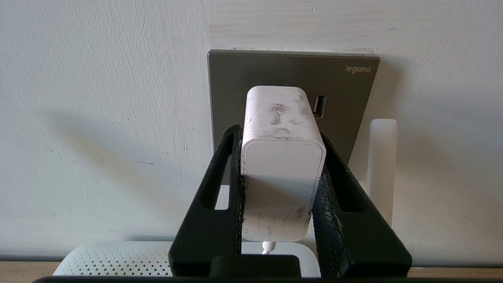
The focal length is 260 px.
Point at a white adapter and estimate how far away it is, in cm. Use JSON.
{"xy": [283, 151], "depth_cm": 9.3}
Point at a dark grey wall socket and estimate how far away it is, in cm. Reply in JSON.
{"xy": [334, 77], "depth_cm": 13.8}
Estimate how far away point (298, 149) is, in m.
0.092
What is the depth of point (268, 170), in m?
0.098
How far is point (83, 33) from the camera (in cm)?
13.5
